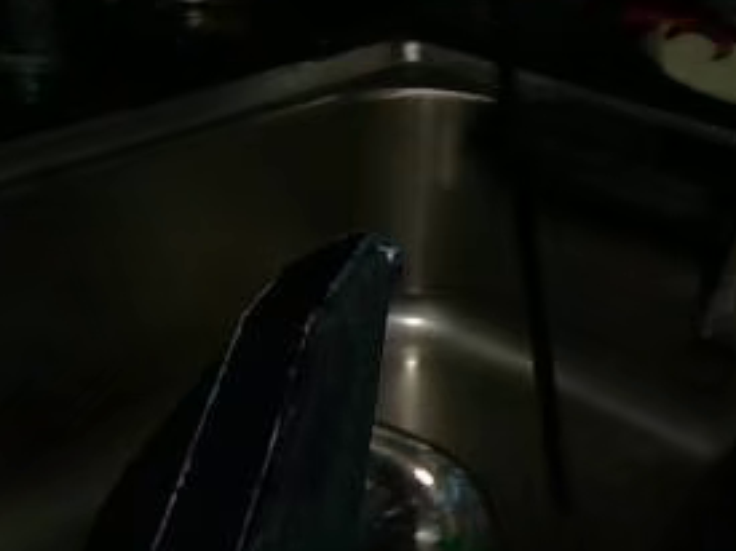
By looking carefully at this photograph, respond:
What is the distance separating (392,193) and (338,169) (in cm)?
4.2

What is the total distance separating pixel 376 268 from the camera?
10.7 centimetres

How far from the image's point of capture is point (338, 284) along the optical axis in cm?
9.6

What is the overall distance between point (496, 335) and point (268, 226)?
0.546 feet

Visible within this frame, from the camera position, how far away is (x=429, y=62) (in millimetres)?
729

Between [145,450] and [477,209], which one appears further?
[477,209]

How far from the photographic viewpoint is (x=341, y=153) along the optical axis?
0.68 meters

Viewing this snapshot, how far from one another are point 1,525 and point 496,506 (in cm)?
24.5

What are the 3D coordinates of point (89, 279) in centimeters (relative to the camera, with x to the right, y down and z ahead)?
(-13.6, 0.0, 58.6)

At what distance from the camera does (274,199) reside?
2.156 ft

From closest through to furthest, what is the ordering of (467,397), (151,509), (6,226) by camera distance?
(151,509) → (6,226) → (467,397)

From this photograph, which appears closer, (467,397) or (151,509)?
(151,509)

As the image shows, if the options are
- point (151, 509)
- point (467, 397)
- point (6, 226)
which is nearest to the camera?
point (151, 509)

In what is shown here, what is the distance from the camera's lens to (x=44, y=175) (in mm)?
559

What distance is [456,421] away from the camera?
0.67 m

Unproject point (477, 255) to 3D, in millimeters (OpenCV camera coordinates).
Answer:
(71, -14, 715)

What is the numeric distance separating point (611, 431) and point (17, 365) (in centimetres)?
32.3

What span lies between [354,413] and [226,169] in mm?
537

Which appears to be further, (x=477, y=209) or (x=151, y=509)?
(x=477, y=209)

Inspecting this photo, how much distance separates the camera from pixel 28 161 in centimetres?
55.8

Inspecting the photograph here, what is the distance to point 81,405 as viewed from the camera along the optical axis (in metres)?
0.61

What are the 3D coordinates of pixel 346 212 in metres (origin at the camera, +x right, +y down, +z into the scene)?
(-0.012, -0.041, 0.700)

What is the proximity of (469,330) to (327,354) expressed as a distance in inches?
25.23
